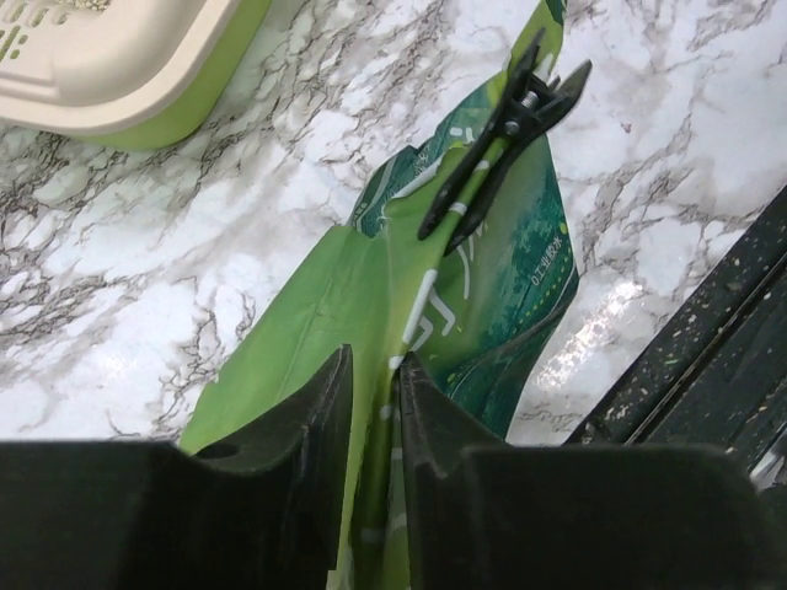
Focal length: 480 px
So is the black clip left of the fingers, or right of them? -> Right, judging by the image.
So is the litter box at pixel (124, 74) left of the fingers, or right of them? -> Left, judging by the image.
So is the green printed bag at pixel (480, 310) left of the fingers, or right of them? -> Right, judging by the image.
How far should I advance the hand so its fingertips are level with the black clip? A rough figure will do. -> Around 6 centimetres forward.
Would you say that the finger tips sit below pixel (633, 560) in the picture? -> No.
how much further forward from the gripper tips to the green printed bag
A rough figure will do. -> About 3 centimetres.
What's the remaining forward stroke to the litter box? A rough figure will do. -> I'd say 17 centimetres.
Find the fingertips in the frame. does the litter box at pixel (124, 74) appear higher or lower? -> The litter box at pixel (124, 74) is higher in the frame.
